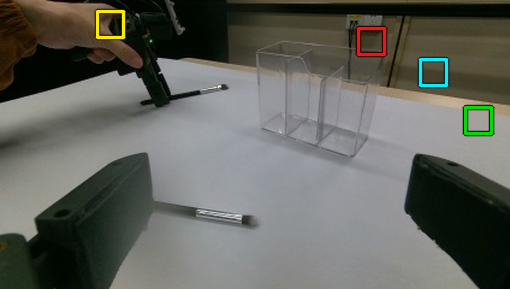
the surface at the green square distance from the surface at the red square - 119 cm.
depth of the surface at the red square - 136 cm.
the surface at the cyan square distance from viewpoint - 129 cm.
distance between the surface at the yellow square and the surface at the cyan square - 144 cm.
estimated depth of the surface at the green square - 34 cm.
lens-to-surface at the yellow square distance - 36 cm.
